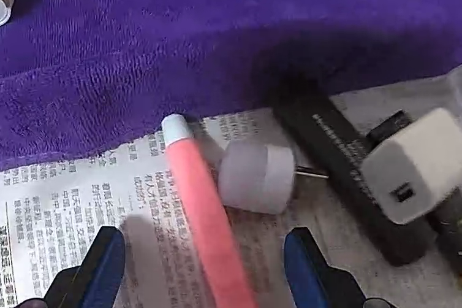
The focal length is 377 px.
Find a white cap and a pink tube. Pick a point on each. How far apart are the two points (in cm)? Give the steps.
White cap: at (257, 174), depth ~ 11.7 cm
Pink tube: at (211, 235), depth ~ 11.2 cm
Gap in the image plane ~ 2.3 cm
Depth gap = 11.7 - 11.2 = 0.5 cm
Distance = sqrt(gap in the image plane**2 + depth gap**2) = sqrt(2.3**2 + 0.5**2) = 2.4 cm
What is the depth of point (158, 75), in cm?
11.6
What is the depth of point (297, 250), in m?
0.10
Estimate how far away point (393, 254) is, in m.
0.12
